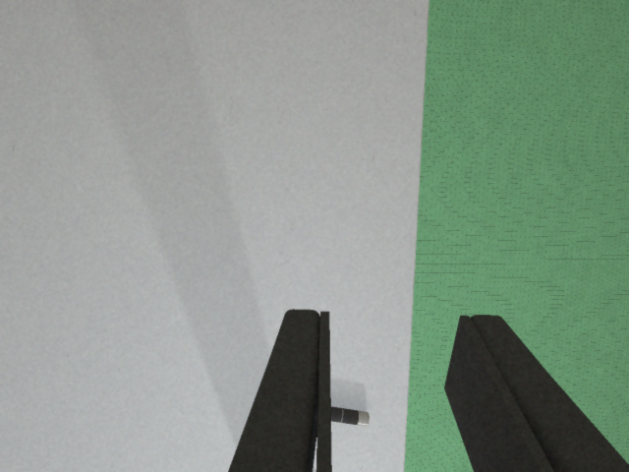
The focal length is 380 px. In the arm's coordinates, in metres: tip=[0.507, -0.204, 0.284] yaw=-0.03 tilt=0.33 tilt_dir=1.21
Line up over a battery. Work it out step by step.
Battery: at (350, 416)
Spot straight below the gripper: (305, 224)
Error right in the image ≈ 0.049 m
Error up in the image ≈ -0.199 m
Image right, in the arm's axes = (cos(yaw), sin(yaw)) = (cos(-0.03), sin(-0.03)) = (1.000, -0.030)
Image up, in the arm's axes = (-sin(yaw), cos(yaw)) = (0.030, 1.000)
Move = error right * image right + error up * image up = 0.049 * (1.000, -0.030) + (-0.199) * (0.030, 1.000) = (0.043, -0.200) m
Goal = tip + move = (0.507, -0.204) + (0.043, -0.200) = (0.550, -0.404) m
Distance to move = sqrt(0.043^2 + (-0.200)^2) = 0.205 m
Lined up before moving (within 0.02 m)? 0.205 >= 0.02, so no
